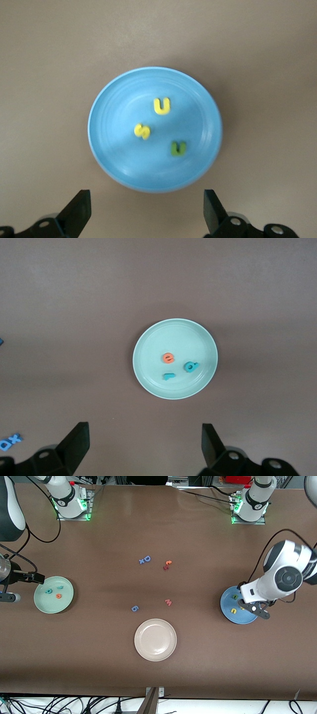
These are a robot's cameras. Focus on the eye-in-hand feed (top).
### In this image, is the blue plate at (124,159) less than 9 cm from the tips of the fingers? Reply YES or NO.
NO

